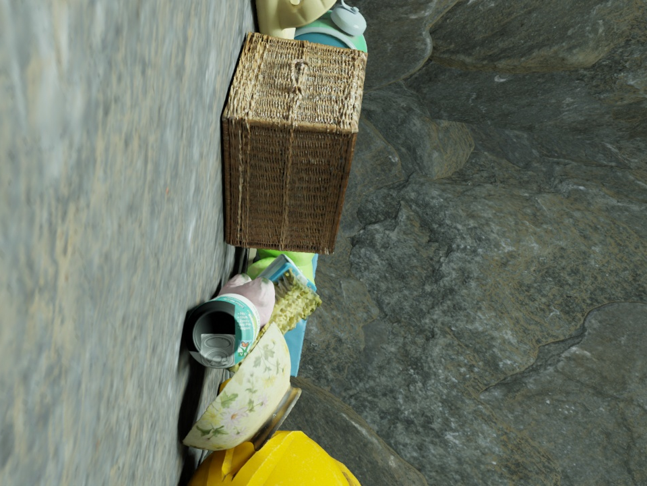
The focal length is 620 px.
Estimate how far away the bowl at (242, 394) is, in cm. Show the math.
Opposite edges: (278, 328), (189, 446)
True size parallel to the image plane ~ 14.2 cm
Apparent size = sqrt((278 - 189)**2 + (446 - 328)**2) = 148 px
Depth = focal length * true size / apparent size = 620 * 14.2 / 148 = 59.5 cm
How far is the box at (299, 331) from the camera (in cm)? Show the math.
Opposite edges: (313, 254), (292, 376)
True size parallel to the image plane ~ 22.4 cm
Apparent size = sqrt((313 - 292)**2 + (376 - 254)**2) = 124 px
Depth = focal length * true size / apparent size = 620 * 22.4 / 124 = 112.0 cm
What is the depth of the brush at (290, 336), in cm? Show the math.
Opposite edges: (304, 252), (292, 376)
True size parallel to the image plane ~ 13.9 cm
Apparent size = sqrt((304 - 292)**2 + (376 - 252)**2) = 125 px
Depth = focal length * true size / apparent size = 620 * 13.9 / 125 = 68.9 cm
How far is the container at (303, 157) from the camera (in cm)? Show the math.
Opposite edges: (303, 40), (269, 248)
True size parallel to the image plane ~ 20.3 cm
Apparent size = sqrt((303 - 269)**2 + (248 - 40)**2) = 211 px
Depth = focal length * true size / apparent size = 620 * 20.3 / 211 = 59.6 cm
